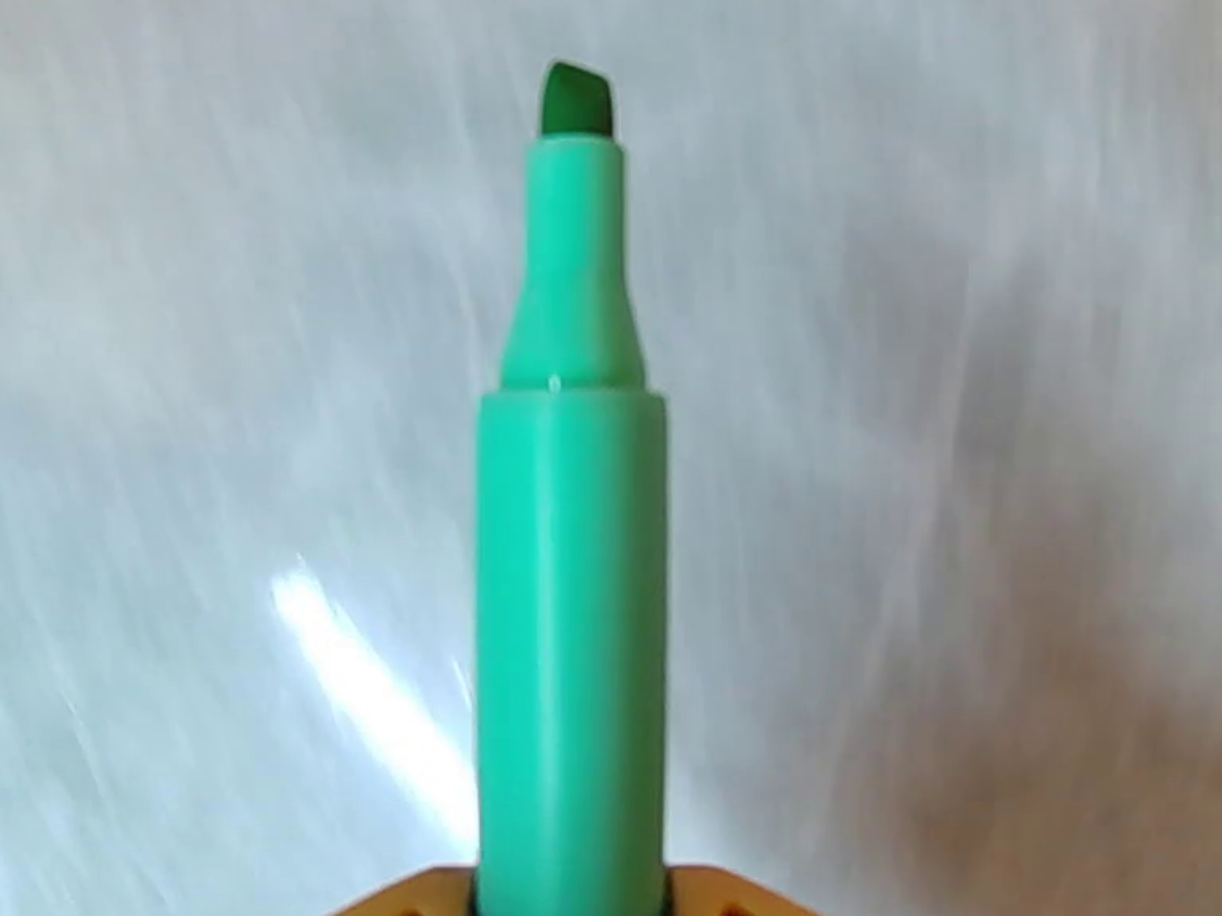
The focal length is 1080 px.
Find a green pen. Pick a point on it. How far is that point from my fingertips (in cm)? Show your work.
Where the fingertips would meet: pixel (570, 881), depth ≈ 9.0 cm
Green pen: pixel (574, 435), depth ≈ 7.4 cm
Forward = object depth − fingertip depth = 7.4 − 9.0 = -1.6 cm
Right of the fingertips ≈ 0.0 cm
Down from the fingertips ≈ -4.3 cm
Distance = √(forward² + right² + down²) = √((-1.6)² + 0.0² + (-4.3)²) = 4.6 cm
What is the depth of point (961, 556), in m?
0.141
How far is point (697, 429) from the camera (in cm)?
15.7
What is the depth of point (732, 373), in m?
0.158
